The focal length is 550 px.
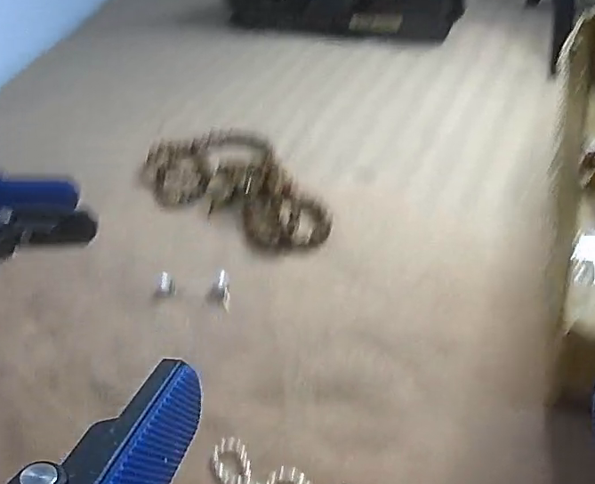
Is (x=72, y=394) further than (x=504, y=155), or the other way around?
(x=504, y=155)

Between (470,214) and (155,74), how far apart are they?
0.347 metres

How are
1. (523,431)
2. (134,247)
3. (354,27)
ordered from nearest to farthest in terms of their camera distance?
1. (523,431)
2. (134,247)
3. (354,27)

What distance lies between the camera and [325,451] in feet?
0.714

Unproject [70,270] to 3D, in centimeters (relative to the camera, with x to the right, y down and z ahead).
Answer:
(-14.8, 2.0, 33.6)

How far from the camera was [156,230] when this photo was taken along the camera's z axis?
340 mm

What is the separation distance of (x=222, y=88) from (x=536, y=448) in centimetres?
36.5

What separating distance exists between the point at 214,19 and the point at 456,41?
0.907 feet

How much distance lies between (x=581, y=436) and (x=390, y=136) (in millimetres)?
225

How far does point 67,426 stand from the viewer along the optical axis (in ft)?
0.843

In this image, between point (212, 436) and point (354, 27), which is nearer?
point (212, 436)

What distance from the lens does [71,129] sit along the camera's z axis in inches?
18.29

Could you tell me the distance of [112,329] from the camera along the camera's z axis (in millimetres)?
293

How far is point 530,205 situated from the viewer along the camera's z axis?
0.920ft

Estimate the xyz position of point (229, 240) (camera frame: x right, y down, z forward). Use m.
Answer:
(-0.040, -0.001, 0.318)

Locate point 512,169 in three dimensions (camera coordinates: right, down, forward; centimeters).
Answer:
(12.5, -4.2, 30.2)

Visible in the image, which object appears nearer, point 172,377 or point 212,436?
point 172,377

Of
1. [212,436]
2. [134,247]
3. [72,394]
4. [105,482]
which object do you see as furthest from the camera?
[134,247]

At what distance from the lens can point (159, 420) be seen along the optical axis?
9.8cm

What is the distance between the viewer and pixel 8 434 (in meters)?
0.261

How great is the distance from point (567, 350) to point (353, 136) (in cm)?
22.8

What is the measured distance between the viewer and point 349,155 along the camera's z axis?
0.346 meters

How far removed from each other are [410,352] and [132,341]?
147 mm
